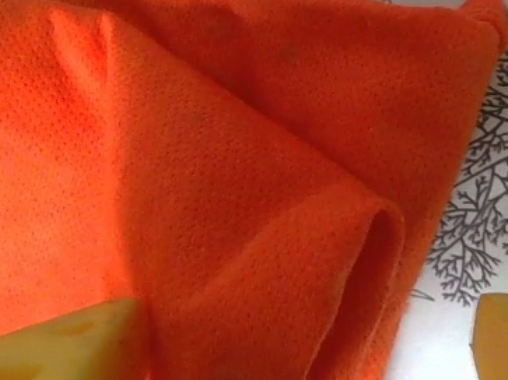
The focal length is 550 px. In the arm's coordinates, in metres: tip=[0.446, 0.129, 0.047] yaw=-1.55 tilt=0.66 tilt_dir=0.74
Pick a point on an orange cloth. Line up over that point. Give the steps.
Orange cloth: pixel (231, 152)
Going straight down, the gripper lands at: (311, 322)
Gap right in the image ≈ -0.015 m
Gap up in the image ≈ 0.028 m
Image right, in the arm's axes = (cos(yaw), sin(yaw)) = (cos(-1.55), sin(-1.55)) = (0.021, -1.000)
Image up, in the arm's axes = (-sin(yaw), cos(yaw)) = (1.000, 0.021)
Move = gap right × image right + gap up × image up = -0.015 × (0.021, -1.000) + 0.028 × (1.000, 0.021) = (0.028, 0.016) m
Goal = tip + move = (0.446, 0.129) + (0.028, 0.016) = (0.474, 0.145) m
Length of the move = √(0.028² + 0.016²) = 0.032 m
Already lined up (within 0.02 m)? 0.032 ≥ 0.02, so no
